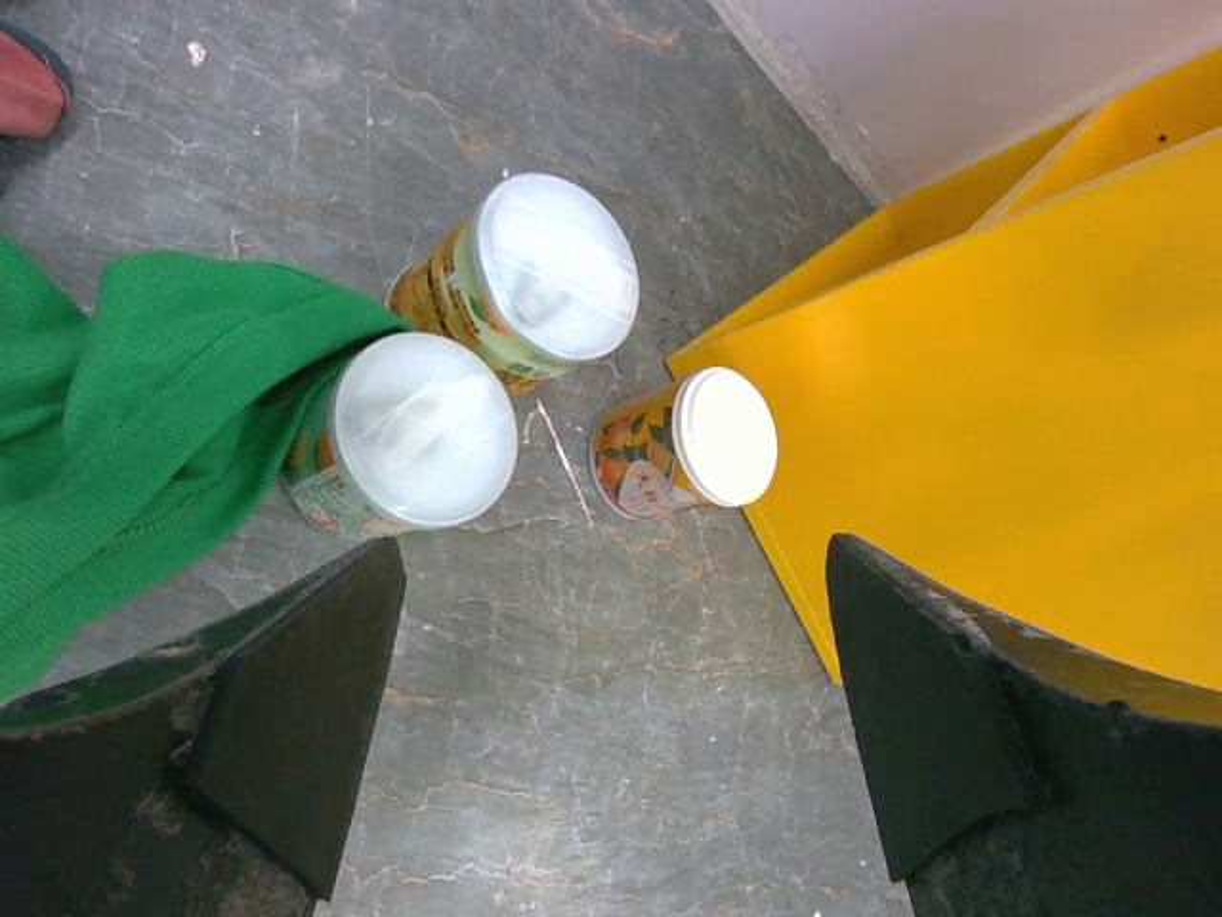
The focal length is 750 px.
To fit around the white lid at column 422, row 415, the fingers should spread 6.6 cm.
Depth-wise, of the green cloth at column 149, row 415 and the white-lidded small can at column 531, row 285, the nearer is the green cloth.
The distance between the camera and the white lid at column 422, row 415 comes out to 25.2 cm.
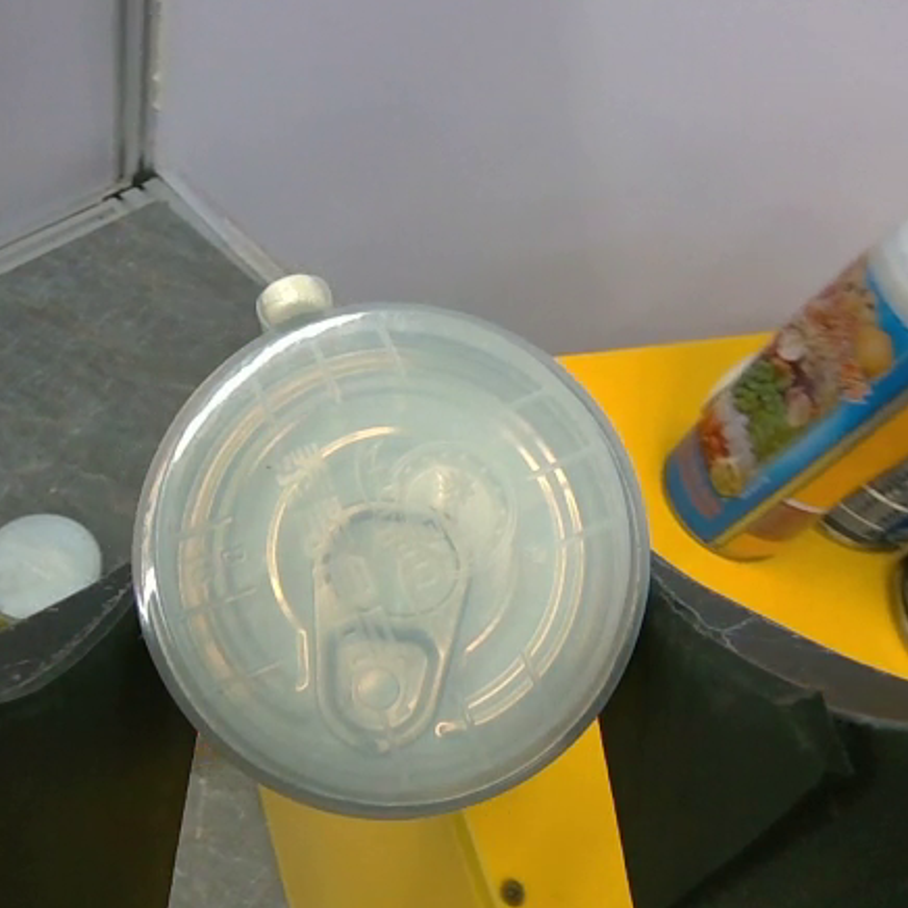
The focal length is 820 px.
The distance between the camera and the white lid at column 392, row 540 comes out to 9.8 cm.
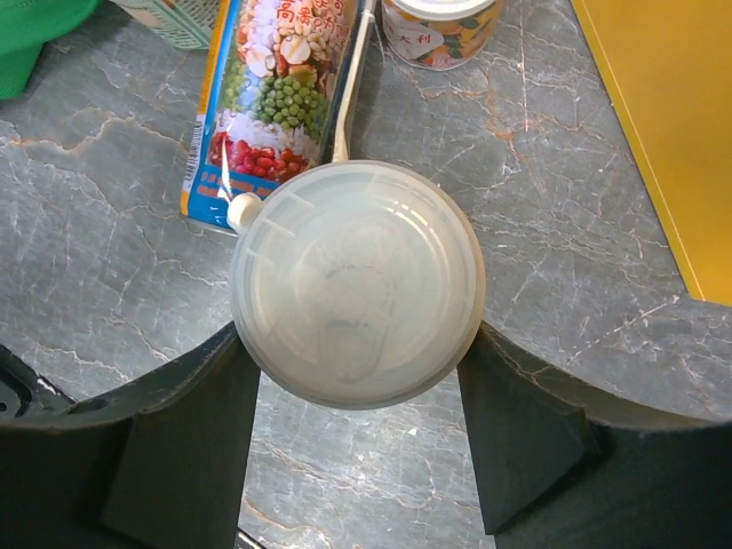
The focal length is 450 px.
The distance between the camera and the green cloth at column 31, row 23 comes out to 24.2 cm.
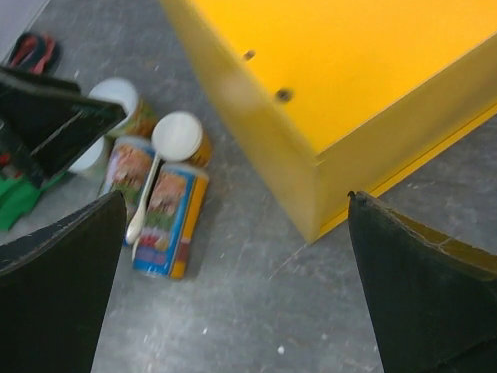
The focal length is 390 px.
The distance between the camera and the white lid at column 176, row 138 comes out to 50.8 cm.
